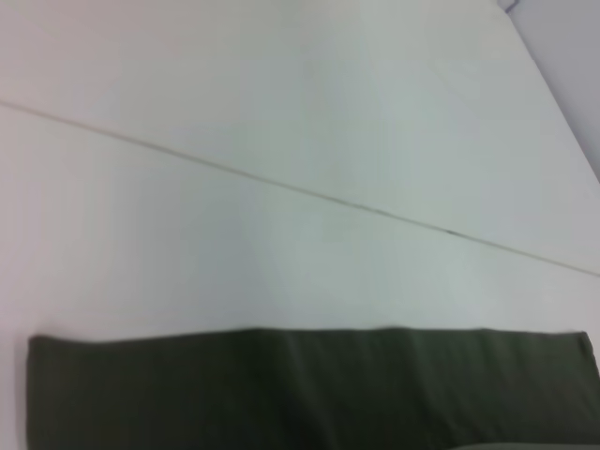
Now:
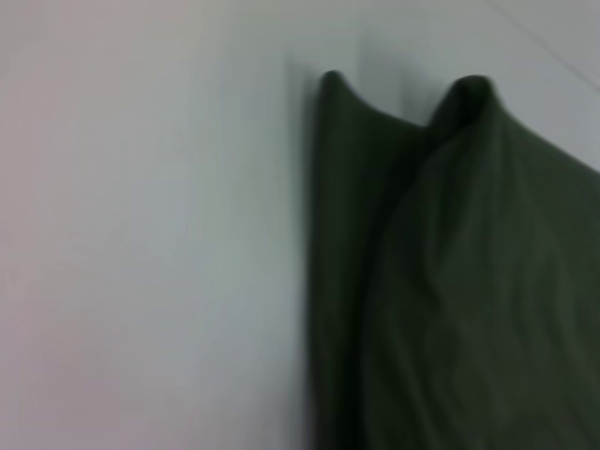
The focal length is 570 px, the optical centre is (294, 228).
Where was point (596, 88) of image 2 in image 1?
[353, 211]
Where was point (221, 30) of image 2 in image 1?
out of view
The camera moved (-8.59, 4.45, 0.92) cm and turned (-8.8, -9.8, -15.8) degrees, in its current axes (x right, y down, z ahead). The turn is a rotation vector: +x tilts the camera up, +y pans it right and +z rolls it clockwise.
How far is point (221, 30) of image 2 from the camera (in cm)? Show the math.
In image 1: out of view, so can't triangulate
Depth by eye ≈ 22.6 cm
